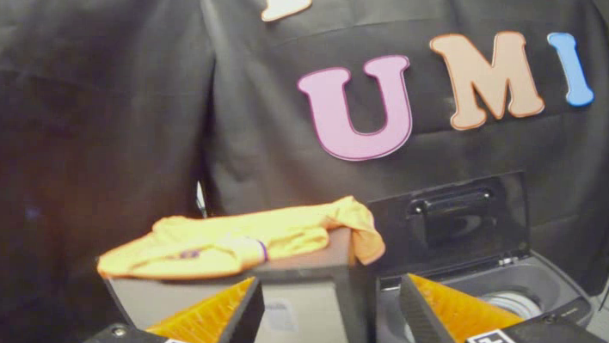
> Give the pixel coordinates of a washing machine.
(507,298)
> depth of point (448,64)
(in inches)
24.5
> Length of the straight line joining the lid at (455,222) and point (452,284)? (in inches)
6.1
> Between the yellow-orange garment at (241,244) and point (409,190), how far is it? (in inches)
21.6
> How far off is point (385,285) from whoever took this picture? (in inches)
20.8
